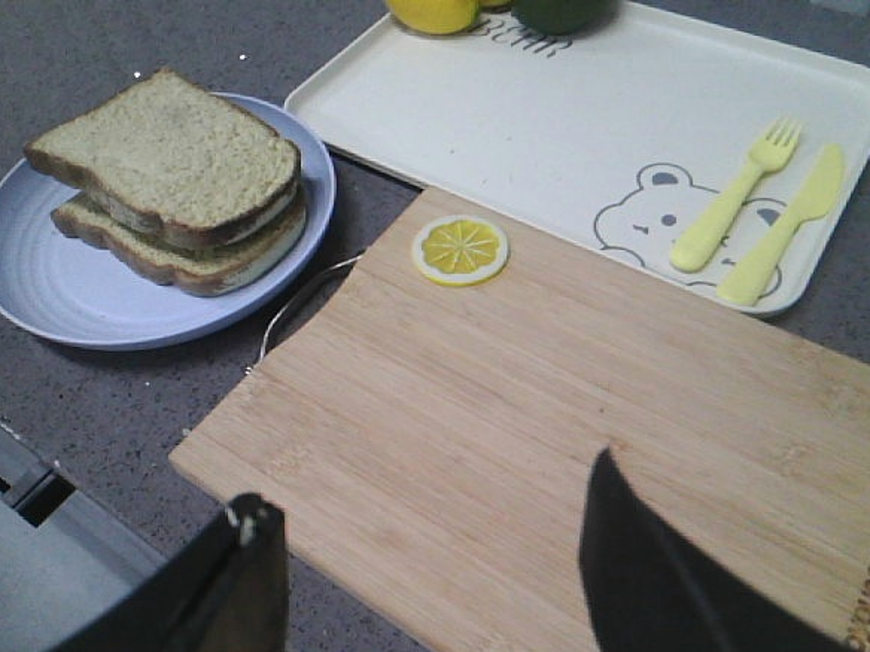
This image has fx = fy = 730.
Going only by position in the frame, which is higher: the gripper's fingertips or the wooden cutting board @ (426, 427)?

The wooden cutting board @ (426, 427) is higher in the frame.

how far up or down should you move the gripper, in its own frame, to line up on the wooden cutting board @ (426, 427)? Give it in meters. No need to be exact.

It's 0.10 meters down.

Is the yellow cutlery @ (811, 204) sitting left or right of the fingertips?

The yellow cutlery @ (811, 204)? right.

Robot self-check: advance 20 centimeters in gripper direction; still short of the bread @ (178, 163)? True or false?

true

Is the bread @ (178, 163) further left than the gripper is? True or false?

true

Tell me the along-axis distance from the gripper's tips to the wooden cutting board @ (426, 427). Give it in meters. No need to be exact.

The wooden cutting board @ (426, 427): 0.24 meters.

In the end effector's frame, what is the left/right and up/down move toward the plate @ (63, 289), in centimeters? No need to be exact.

The gripper should go 23 centimeters left and 6 centimeters down.

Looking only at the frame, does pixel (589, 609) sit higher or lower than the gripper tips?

In the frame, pixel (589, 609) appears lower than the gripper tips.

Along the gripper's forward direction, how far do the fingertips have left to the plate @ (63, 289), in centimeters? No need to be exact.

35 centimeters forward.

